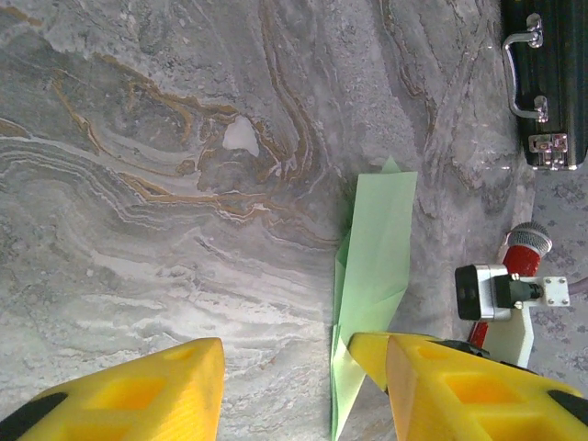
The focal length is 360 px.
The paper @ (378, 262) has a depth from the camera of 10.7 in.
The point at (263, 223) has a depth from the camera of 7.6 in.
The point at (195, 217) has a depth from the camera of 6.5 in.
The point at (409, 249) has a depth from the camera of 12.1 in.
The point at (283, 68) has a depth from the camera of 7.5 in.
